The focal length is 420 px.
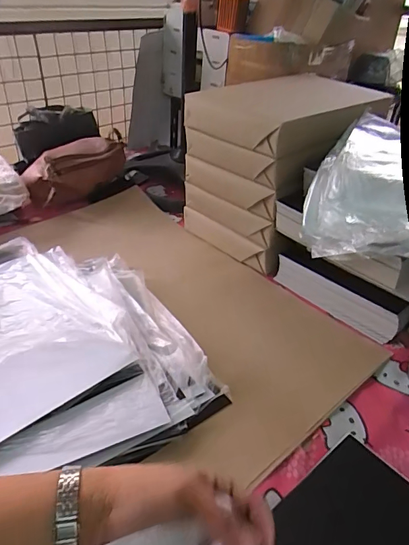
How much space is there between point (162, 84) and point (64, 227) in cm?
70.0

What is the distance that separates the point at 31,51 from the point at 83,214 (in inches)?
19.05

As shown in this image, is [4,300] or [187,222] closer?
[4,300]

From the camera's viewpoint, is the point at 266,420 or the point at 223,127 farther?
the point at 223,127

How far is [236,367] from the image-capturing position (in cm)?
75.9

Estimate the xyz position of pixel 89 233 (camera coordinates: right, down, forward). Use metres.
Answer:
(-0.268, -0.090, 0.976)

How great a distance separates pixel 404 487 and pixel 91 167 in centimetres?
93.6

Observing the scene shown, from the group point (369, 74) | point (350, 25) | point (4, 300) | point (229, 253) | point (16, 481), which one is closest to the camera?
point (16, 481)

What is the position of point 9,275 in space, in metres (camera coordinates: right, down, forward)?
(-0.365, 0.006, 0.785)

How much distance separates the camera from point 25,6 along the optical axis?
2340mm

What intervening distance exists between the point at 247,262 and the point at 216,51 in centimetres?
74.9

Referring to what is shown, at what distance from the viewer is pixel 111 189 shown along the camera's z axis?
1155 mm

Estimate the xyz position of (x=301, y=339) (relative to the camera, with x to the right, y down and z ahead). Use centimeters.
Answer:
(17.8, 12.2, 76.5)

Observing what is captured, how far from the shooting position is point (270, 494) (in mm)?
505

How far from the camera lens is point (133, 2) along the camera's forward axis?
2.408 meters

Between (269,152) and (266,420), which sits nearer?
(266,420)

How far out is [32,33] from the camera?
109.3 centimetres

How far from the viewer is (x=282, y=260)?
33.33 inches

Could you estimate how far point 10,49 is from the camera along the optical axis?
1.084 meters

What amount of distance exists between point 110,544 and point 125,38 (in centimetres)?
137.2

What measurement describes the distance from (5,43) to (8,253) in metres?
0.590

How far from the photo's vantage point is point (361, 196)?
0.659 m

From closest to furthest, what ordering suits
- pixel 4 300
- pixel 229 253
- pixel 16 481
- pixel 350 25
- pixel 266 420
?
pixel 16 481 → pixel 266 420 → pixel 4 300 → pixel 229 253 → pixel 350 25
